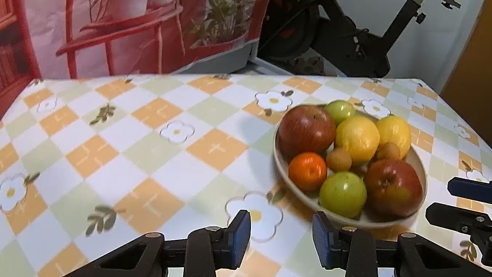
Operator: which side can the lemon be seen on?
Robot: Right.
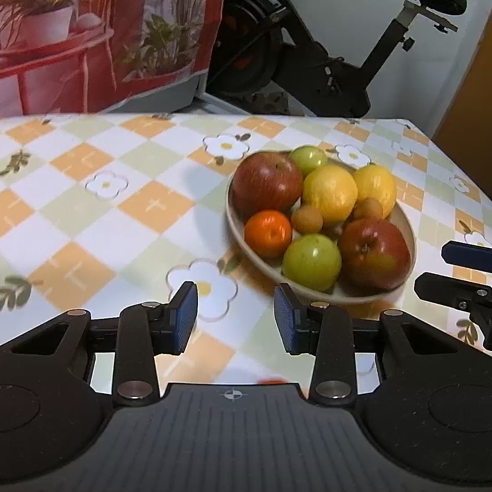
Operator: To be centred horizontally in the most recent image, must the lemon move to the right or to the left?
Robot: Left.
